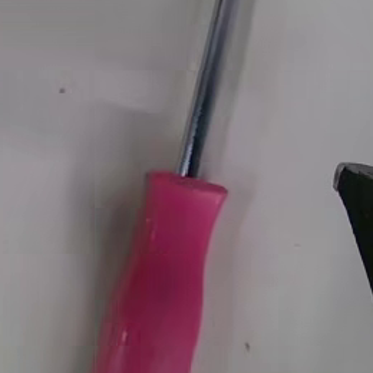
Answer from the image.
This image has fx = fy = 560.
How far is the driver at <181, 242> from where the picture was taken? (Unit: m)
about 0.120 meters
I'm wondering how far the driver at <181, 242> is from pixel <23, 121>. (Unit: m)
about 0.044 meters
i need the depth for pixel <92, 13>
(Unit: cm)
about 12.2 centimeters
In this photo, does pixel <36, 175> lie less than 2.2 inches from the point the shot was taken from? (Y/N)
N
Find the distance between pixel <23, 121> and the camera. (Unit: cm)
about 12.2 centimeters
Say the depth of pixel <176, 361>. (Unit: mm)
about 121 millimeters
